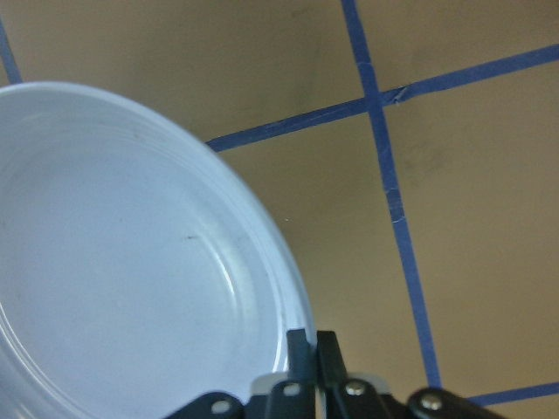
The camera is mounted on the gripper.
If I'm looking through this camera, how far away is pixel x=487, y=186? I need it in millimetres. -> 278mm
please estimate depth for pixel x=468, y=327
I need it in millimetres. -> 300mm
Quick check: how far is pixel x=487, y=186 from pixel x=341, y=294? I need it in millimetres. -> 128mm
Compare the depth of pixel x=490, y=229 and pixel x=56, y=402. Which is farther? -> pixel x=490, y=229
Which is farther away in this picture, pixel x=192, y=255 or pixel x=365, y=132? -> pixel x=365, y=132
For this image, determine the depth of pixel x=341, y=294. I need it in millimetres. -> 305mm
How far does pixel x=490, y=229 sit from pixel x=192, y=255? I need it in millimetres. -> 209mm
